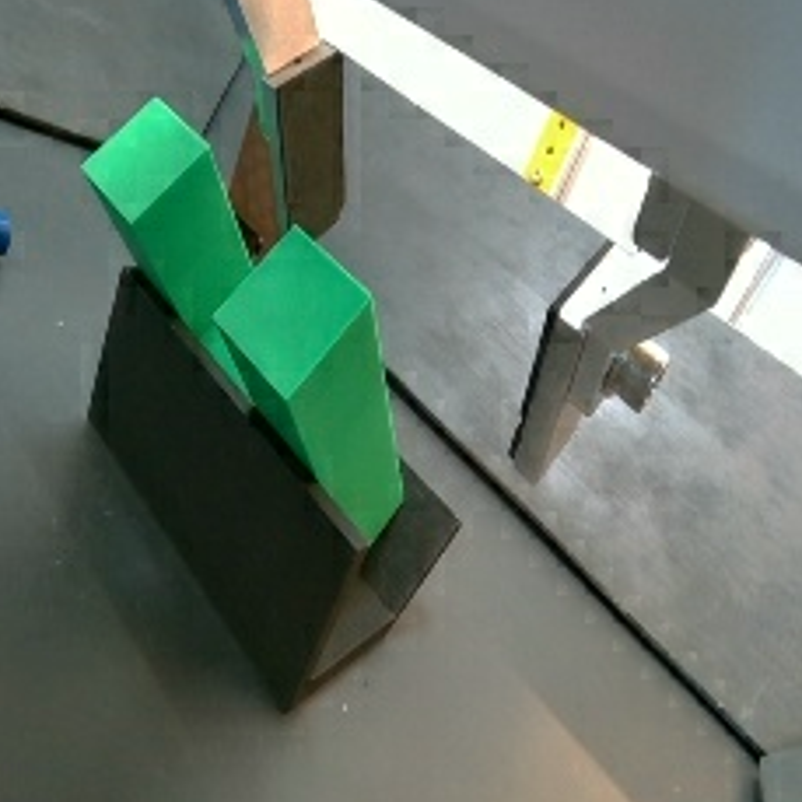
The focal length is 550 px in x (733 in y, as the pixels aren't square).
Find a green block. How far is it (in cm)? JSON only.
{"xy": [302, 337], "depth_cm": 13.5}
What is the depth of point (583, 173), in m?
0.519
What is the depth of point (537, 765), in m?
0.202
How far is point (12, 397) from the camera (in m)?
0.196
